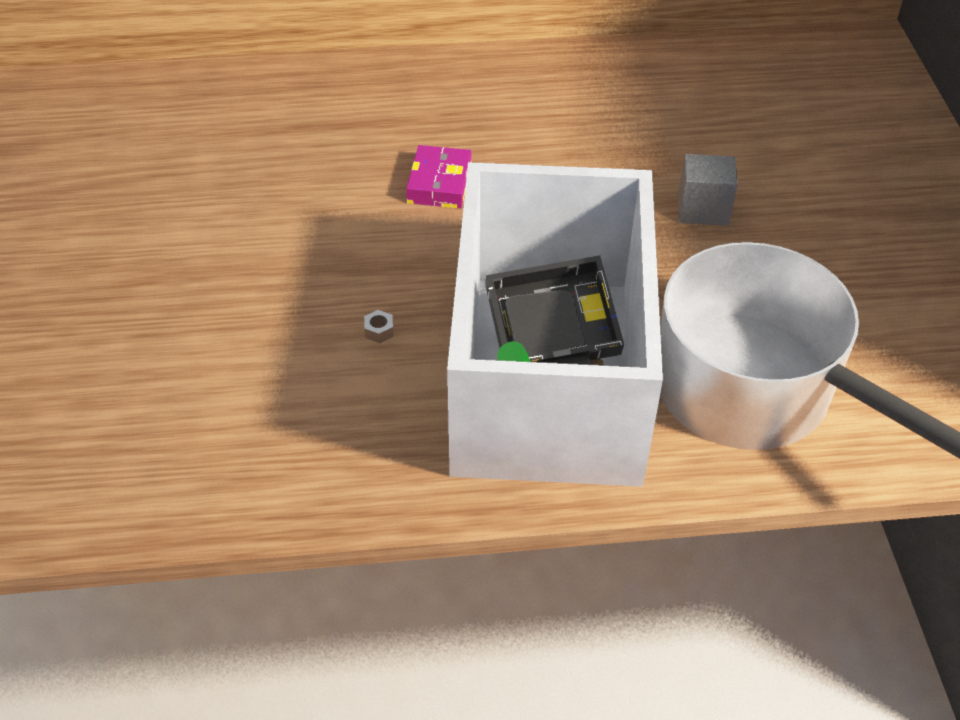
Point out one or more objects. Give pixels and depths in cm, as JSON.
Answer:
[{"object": "pot", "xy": [766, 337], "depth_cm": 139.1}, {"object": "nut", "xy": [378, 332], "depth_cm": 137.5}]

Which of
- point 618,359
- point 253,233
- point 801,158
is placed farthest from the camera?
point 801,158

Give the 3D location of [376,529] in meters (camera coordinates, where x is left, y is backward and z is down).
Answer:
(0.104, -1.221, 0.170)

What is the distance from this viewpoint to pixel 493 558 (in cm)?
197.5

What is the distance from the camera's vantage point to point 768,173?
158.8 cm

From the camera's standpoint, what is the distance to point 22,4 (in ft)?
5.445

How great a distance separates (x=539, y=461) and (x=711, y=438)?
0.640 feet

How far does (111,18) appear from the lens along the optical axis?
1.689 metres

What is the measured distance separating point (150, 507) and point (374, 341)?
31.3cm

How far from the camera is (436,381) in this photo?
1.350 metres

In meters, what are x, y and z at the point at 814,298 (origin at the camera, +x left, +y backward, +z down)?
(-0.368, -1.340, -0.068)

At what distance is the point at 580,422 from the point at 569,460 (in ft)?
0.206

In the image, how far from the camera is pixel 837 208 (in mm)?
1543

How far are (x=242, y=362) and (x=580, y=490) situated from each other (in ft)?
1.338

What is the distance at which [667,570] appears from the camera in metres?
1.962

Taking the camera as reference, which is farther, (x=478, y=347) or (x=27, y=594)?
(x=27, y=594)

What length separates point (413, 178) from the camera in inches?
60.53

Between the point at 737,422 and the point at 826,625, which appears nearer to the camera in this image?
the point at 737,422
